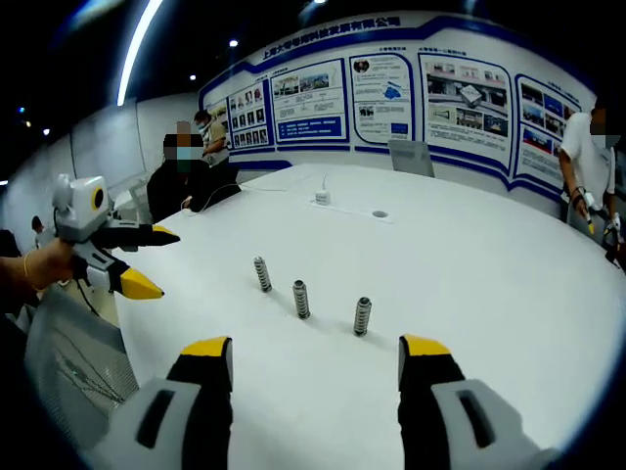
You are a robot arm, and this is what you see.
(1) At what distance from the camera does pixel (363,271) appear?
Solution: 1.1 feet
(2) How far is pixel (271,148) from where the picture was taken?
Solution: 9.7 feet
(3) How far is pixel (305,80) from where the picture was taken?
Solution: 6.6 feet
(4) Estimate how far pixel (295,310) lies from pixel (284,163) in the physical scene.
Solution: 9.9 feet
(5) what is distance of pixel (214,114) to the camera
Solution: 10.7 feet
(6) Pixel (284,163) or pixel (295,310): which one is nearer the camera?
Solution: Pixel (295,310)
